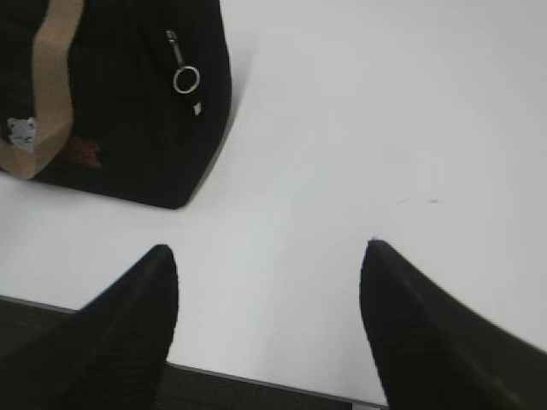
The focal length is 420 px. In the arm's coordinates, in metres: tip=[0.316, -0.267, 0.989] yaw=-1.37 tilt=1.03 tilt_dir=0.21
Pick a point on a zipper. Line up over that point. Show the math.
Zipper: at (191, 73)
Where the gripper would land: (273, 398)
Error right in the picture ≈ -0.063 m
Error up in the picture ≈ 0.230 m
Picture right, in the arm's axes = (cos(yaw), sin(yaw)) = (cos(-1.37), sin(-1.37)) = (0.199, -0.980)
Picture up, in the arm's axes = (-sin(yaw), cos(yaw)) = (0.980, 0.199)
Move = error right × picture right + error up × picture up = -0.063 × (0.199, -0.980) + 0.230 × (0.980, 0.199) = (0.213, 0.108) m
New position = tip + move = (0.316, -0.267) + (0.213, 0.108) = (0.529, -0.159) m
Distance to move = √(0.213² + 0.108²) = 0.239 m
Lined up already (within 0.02 m)? 0.239 ≥ 0.02, so no
